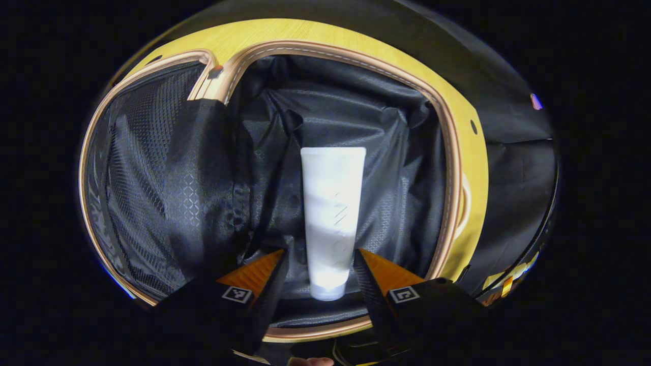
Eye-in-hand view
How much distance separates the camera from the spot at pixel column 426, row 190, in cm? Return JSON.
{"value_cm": 15.1}
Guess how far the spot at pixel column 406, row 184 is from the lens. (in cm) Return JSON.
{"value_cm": 17.2}
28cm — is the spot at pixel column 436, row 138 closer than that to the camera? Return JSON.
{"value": true}
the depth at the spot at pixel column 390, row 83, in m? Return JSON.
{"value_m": 0.122}
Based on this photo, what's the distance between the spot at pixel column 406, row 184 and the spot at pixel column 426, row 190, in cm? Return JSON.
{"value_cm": 2.7}
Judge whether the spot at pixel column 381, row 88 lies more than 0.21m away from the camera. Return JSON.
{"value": false}
